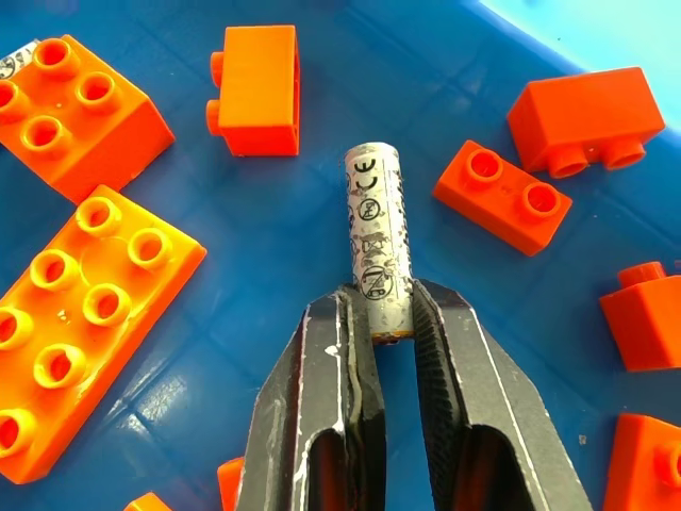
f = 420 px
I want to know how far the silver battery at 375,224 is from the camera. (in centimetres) about 9.5 cm
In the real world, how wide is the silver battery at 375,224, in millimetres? about 13 mm
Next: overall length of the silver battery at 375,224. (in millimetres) about 46 mm
